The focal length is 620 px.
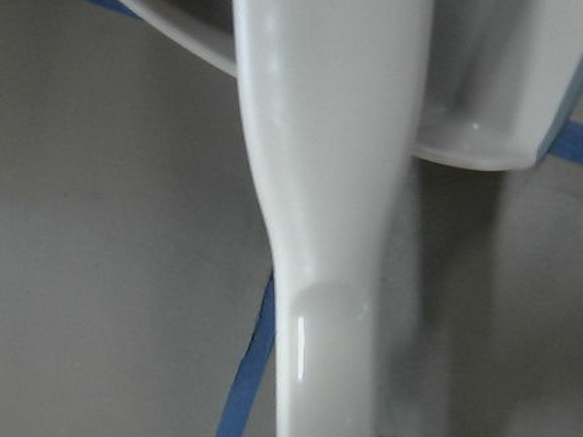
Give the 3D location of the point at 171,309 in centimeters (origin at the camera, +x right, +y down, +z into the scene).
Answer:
(-4.6, 3.5, 23.7)

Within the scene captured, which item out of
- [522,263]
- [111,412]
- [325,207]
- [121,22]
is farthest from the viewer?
[111,412]

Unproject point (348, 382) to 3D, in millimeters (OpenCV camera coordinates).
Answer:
(12, 36, 134)

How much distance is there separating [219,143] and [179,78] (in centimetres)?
2.7

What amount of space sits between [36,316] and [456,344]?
0.601 ft

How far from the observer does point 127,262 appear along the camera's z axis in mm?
243

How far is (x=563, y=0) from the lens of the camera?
164 millimetres

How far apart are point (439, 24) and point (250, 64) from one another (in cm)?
6.8

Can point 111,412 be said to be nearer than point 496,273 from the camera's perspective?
No

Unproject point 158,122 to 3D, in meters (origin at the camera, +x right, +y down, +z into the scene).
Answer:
(-0.048, -0.035, 0.226)

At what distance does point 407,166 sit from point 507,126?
49 millimetres

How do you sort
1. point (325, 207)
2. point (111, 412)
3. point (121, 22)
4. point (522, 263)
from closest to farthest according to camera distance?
point (325, 207)
point (522, 263)
point (121, 22)
point (111, 412)

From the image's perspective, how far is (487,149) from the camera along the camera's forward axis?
17.6cm

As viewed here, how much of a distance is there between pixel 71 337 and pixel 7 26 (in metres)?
0.131

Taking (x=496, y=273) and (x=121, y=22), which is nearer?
(x=496, y=273)

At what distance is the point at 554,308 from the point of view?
176 mm

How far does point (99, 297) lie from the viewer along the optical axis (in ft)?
0.829

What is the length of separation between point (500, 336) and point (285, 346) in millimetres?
78

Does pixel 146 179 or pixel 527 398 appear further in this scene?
pixel 146 179

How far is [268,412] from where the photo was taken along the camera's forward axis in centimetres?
22.4

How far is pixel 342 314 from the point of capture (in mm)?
134

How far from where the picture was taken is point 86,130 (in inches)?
9.52

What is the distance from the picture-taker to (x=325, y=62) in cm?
13.3
